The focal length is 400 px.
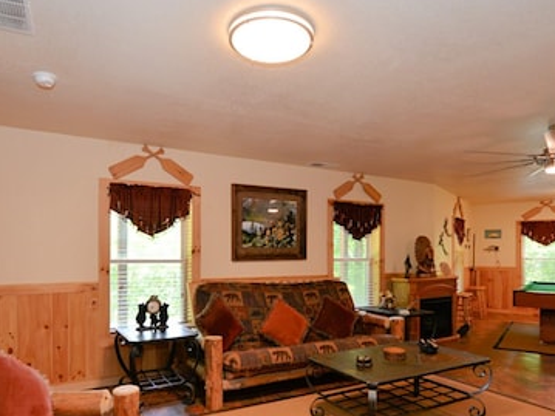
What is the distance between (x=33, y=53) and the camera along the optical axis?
2284 mm

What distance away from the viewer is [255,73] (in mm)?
2567

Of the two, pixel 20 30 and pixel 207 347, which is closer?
pixel 20 30

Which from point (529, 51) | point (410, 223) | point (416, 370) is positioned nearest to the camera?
point (529, 51)

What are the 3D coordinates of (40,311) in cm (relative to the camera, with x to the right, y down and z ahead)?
(-217, 96, 345)

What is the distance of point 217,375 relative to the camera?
10.3 feet

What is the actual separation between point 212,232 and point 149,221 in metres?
0.73

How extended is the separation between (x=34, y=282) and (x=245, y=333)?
2005 mm

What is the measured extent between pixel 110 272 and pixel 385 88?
2.98 meters

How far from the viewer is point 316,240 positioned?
5.15 meters

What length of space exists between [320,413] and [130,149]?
3.05 m

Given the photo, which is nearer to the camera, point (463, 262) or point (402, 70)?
point (402, 70)

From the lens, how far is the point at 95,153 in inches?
153

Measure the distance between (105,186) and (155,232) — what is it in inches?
25.5

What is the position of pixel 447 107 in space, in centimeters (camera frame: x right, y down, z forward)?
(127, -73, 314)

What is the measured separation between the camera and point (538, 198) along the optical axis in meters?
7.95

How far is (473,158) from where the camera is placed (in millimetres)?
4733

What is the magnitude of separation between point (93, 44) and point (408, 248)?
203 inches

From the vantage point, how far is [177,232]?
4284mm

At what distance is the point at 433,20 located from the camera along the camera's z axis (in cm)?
202

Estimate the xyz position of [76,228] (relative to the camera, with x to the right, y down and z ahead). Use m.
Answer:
(-1.93, 0.21, 3.71)

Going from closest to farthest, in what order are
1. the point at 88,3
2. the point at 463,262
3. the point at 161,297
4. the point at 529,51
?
the point at 88,3, the point at 529,51, the point at 161,297, the point at 463,262

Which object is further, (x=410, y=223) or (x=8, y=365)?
(x=410, y=223)
